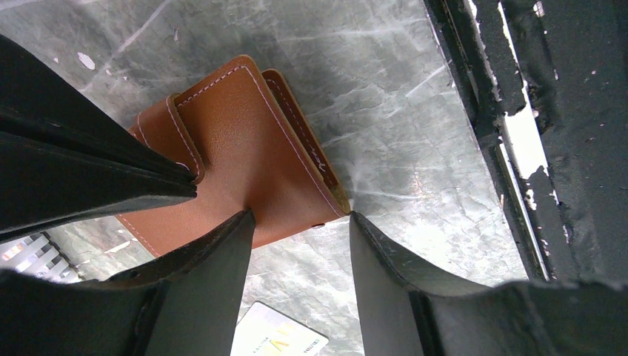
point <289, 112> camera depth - 131 millimeters
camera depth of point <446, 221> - 149 millimeters
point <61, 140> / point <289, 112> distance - 76 millimeters
